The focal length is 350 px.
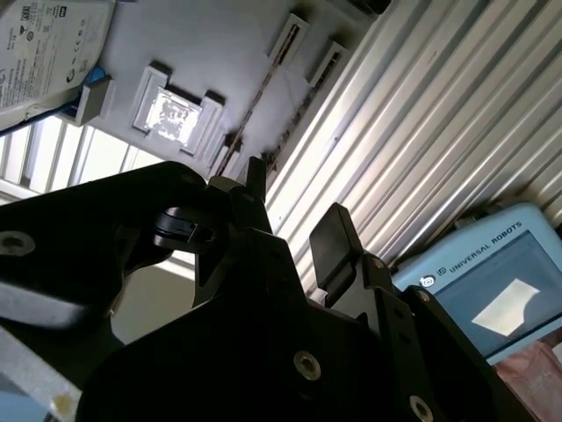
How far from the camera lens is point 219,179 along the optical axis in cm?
12.5

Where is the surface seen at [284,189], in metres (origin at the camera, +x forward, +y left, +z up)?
(0.341, -0.004, 0.020)

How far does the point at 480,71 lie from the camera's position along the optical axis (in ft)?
0.953

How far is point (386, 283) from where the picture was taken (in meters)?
0.111

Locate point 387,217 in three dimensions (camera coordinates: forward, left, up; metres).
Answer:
(0.364, -0.113, -0.008)

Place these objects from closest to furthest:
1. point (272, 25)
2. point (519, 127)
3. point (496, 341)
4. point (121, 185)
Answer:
point (121, 185) < point (272, 25) < point (519, 127) < point (496, 341)

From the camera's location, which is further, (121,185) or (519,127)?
(519,127)

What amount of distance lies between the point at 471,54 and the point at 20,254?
331 mm

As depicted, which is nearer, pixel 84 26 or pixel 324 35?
pixel 84 26

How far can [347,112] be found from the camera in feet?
0.998

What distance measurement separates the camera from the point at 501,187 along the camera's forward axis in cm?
35.0

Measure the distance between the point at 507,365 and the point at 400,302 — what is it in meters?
0.674

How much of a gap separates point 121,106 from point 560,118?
1.277 ft

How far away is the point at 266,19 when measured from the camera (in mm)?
260

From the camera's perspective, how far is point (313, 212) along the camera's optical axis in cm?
35.6

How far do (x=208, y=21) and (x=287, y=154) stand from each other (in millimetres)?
124

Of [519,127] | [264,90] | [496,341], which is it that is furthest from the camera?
[496,341]

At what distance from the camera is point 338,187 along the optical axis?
342mm

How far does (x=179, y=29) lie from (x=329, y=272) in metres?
0.226

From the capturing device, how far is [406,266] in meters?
0.360

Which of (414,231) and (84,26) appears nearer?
(84,26)

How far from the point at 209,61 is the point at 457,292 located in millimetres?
341

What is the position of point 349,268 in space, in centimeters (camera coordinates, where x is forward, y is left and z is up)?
(12.1, -2.4, -2.0)
